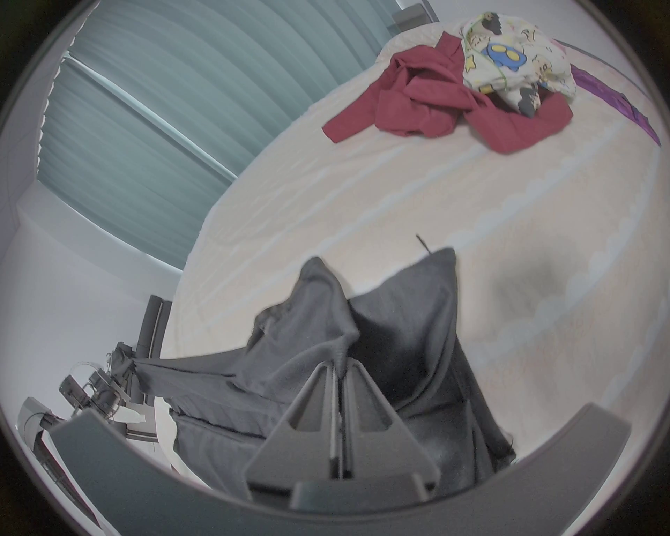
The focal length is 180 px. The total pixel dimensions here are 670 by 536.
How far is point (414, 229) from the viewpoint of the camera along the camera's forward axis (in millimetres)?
149

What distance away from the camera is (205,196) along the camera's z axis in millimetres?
1347

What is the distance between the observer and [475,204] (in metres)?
0.12

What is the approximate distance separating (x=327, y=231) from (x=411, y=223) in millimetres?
101

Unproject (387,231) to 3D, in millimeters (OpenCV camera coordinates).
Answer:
(50, -35, 165)

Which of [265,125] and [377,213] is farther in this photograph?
[265,125]

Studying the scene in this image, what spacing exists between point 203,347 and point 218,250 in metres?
0.30

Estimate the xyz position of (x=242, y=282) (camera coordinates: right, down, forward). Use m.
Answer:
(-0.165, 0.025, 0.303)

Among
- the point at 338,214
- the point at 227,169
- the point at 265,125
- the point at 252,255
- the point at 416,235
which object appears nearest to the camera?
the point at 416,235

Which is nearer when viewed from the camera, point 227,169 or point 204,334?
point 204,334

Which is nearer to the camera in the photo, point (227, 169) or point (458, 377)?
point (458, 377)

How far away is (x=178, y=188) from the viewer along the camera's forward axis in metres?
1.20

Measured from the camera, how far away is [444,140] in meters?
0.17

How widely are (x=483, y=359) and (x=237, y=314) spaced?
0.31 m

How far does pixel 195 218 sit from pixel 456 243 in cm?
206.2

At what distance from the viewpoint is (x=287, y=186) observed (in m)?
0.36

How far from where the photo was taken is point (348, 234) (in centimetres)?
19.4

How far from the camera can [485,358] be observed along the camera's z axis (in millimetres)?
84

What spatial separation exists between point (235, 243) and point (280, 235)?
0.692ft

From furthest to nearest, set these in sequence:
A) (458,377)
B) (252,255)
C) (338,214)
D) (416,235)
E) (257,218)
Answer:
(257,218) > (252,255) > (338,214) > (416,235) > (458,377)

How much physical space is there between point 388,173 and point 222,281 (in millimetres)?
387

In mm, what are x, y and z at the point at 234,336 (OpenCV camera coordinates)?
(-155, 106, 249)

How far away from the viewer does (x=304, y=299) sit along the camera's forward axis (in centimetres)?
17.2
